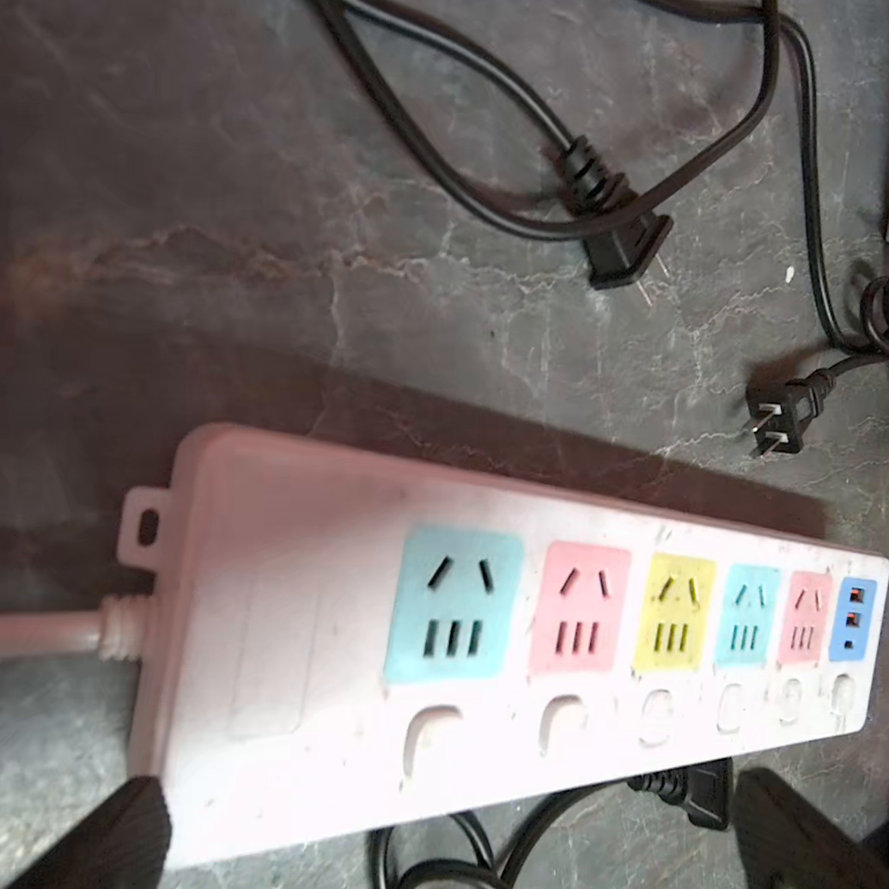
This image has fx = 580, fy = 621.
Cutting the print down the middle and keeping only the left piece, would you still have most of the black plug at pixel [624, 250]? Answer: no
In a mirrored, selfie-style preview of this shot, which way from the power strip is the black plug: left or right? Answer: left
